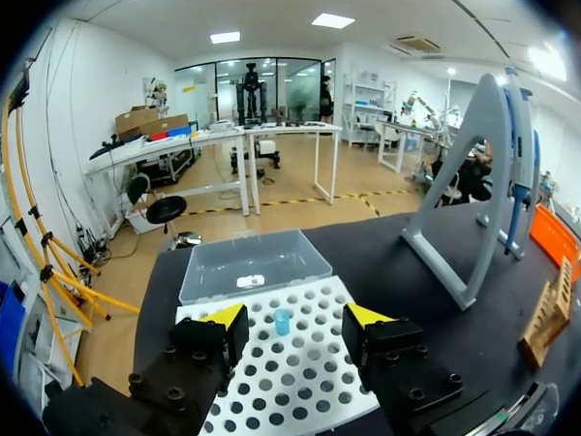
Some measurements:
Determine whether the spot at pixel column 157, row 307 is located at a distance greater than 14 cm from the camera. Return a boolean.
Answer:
True
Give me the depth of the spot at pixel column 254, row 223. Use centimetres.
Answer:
172.1 cm.
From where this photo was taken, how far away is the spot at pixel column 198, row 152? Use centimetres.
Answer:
362.3 cm.
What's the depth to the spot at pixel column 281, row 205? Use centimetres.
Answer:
196.1 cm.
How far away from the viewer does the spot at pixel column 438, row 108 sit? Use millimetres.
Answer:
4092 mm.
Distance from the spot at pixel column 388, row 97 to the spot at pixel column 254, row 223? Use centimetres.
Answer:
446.2 cm.
